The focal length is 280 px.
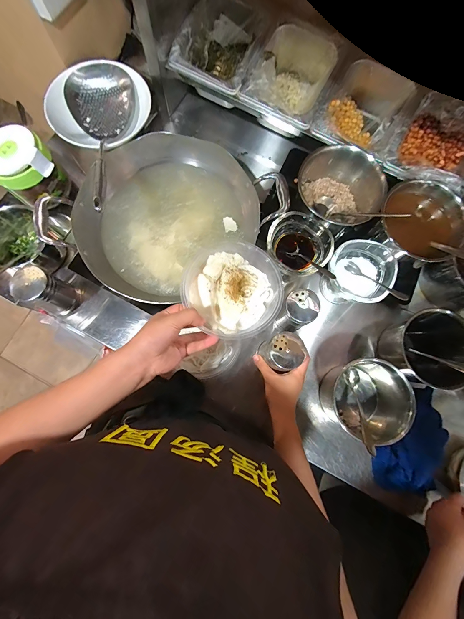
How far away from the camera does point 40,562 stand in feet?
0.499

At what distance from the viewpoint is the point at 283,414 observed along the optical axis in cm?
44.2

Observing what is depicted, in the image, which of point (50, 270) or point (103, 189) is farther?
point (50, 270)

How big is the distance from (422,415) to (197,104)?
0.860 m

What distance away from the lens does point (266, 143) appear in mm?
666

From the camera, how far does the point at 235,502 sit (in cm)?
21.3

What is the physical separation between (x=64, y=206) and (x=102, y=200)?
0.221 metres

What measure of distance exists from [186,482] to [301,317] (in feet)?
1.108

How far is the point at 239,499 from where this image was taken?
0.711ft

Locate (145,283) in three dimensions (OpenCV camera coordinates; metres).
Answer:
(-0.181, -0.054, 0.580)

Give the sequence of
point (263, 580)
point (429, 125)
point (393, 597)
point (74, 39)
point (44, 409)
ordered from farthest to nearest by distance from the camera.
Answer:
point (74, 39), point (429, 125), point (393, 597), point (44, 409), point (263, 580)

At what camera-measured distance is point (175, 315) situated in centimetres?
33.5

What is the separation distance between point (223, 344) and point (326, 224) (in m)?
0.319

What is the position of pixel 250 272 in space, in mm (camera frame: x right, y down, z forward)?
(28, -58, 428)

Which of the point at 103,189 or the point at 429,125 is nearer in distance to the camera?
the point at 103,189

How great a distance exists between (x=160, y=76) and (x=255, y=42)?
210 mm

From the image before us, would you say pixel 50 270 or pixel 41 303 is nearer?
pixel 41 303

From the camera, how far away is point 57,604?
5.43 inches

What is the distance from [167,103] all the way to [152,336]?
25.42 inches

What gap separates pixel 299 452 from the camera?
406 millimetres

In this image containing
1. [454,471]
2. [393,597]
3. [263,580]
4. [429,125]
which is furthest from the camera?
[429,125]

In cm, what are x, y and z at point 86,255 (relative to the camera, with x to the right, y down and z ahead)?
(-28.8, -10.6, 54.5)

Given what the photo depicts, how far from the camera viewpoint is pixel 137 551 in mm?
168
